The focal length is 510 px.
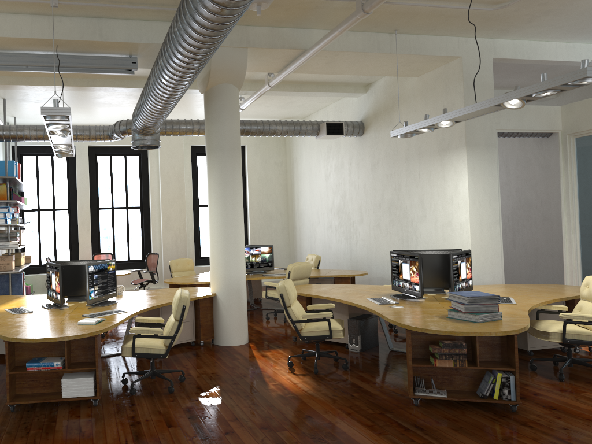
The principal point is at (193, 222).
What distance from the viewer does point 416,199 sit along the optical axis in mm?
8962

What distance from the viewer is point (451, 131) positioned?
26.5 feet

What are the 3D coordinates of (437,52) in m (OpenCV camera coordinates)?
(3.67, -2.55, 7.70)

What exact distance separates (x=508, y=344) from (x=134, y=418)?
338cm

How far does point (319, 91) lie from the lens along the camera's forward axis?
10188 mm

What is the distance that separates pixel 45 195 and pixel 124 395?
589 inches

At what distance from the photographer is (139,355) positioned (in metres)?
5.17

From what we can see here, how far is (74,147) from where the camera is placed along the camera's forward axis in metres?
13.5

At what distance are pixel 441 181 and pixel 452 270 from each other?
121 inches

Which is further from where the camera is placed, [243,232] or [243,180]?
[243,180]

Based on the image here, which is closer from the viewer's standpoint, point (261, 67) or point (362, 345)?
point (362, 345)

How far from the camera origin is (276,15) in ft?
22.2

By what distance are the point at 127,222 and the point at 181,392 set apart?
29.3 feet

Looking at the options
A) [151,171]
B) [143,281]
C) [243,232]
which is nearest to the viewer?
[243,232]

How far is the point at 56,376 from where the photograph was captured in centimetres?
510

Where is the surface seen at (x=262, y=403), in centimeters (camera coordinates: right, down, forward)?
(65, 171, 482)

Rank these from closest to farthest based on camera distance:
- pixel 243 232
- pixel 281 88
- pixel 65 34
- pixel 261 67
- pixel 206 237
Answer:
1. pixel 65 34
2. pixel 243 232
3. pixel 261 67
4. pixel 281 88
5. pixel 206 237

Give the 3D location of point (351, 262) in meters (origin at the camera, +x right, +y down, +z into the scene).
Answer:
(3.45, 0.89, 11.18)

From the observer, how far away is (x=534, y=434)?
12.9 ft

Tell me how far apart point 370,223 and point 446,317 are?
572cm

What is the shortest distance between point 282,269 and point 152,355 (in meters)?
6.06

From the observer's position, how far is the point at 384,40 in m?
7.51

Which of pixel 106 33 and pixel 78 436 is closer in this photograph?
pixel 78 436
